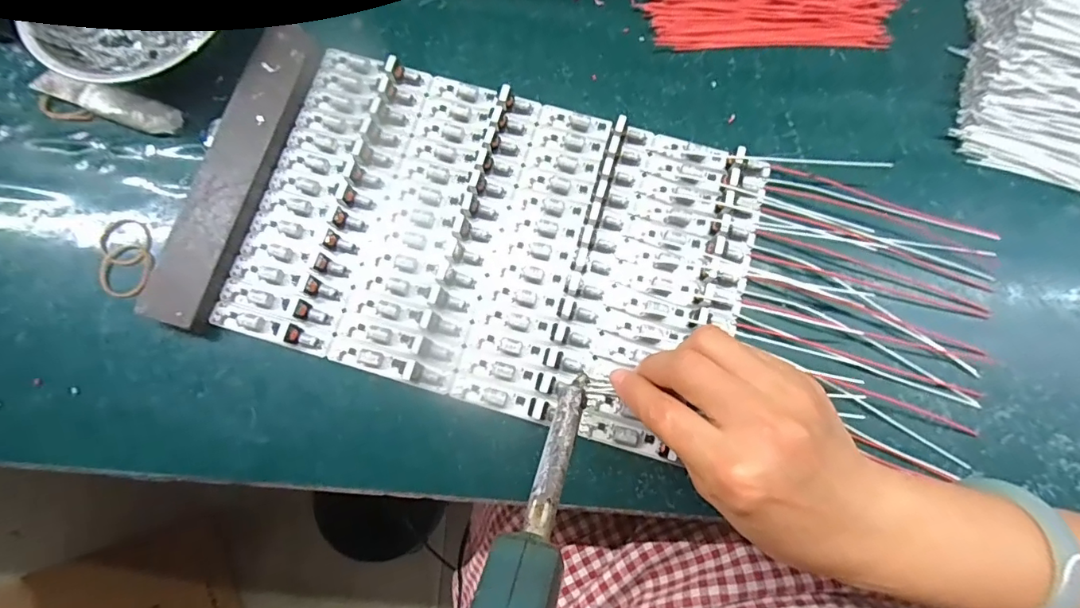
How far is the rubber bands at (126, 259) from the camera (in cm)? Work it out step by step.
Edge pixels: (126, 219), (126, 299)
Real span ≈ 4.8 cm
Span in pixels = 299 − 219 = 80 px
Focal length ≈ 500 px
Distance from the camera = focal length × real span / span in pixels = 500 × 4.8 / 80 = 30.0 cm
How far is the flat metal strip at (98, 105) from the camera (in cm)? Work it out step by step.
Edge pixels: (36, 77), (182, 127)
Real span ≈ 9.9 cm
Span in pixels = √((182 − 36)² + (127 − 77)²) = 154 px
Distance from the camera = focal length × real span / span in pixels = 500 × 9.9 / 154 = 32.1 cm
